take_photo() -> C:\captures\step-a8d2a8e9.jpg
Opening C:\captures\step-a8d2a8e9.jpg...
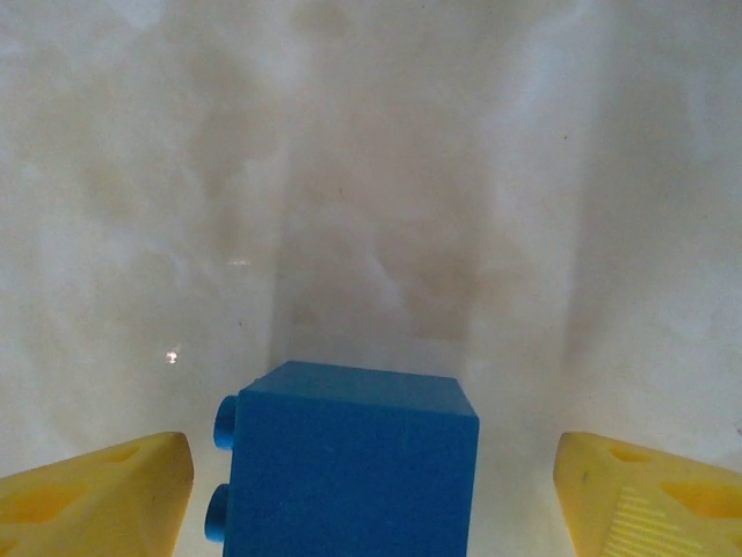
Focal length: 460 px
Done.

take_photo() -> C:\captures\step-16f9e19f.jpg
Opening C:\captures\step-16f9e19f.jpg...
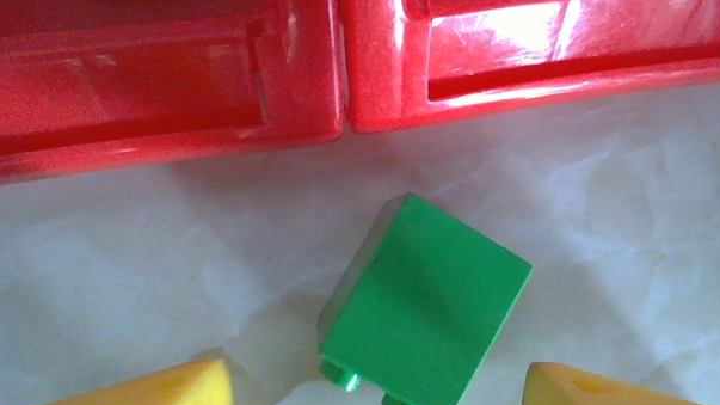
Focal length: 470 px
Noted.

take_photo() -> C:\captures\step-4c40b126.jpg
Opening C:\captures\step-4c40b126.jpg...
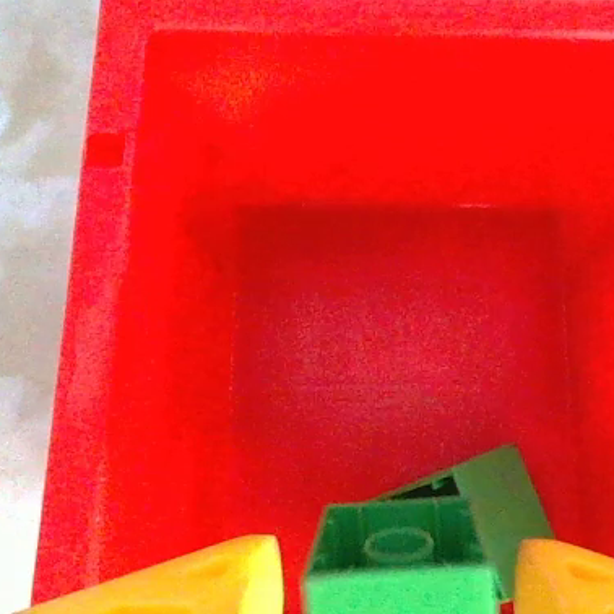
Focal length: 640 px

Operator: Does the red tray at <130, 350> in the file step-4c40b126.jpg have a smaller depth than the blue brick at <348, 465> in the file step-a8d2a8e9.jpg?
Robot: no
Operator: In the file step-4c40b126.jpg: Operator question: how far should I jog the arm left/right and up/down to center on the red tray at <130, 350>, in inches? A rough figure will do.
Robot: left: 2 in, then up: 1 in
